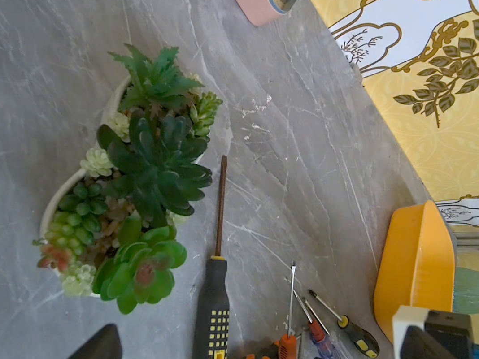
Scanning upward from the bottom edge of the image, which of the potted succulent or the green artificial plant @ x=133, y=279 do you hit first?
the green artificial plant
Which side of the green artificial plant is its near side to the gripper, right or left, as the camera sees it?
right
